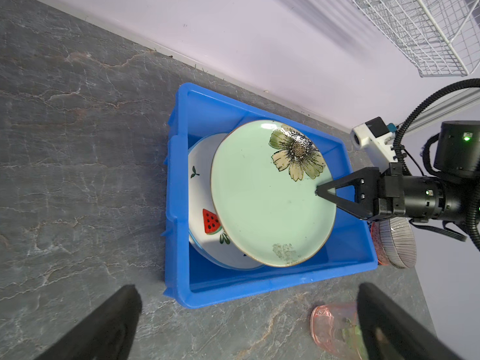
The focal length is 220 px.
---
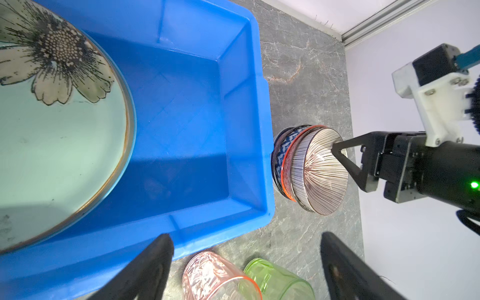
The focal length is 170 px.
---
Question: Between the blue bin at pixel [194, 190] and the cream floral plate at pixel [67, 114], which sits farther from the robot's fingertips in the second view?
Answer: cream floral plate

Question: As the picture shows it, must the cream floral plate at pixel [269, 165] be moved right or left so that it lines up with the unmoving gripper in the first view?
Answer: left

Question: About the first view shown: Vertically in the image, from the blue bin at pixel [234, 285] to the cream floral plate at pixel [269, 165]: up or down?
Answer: up

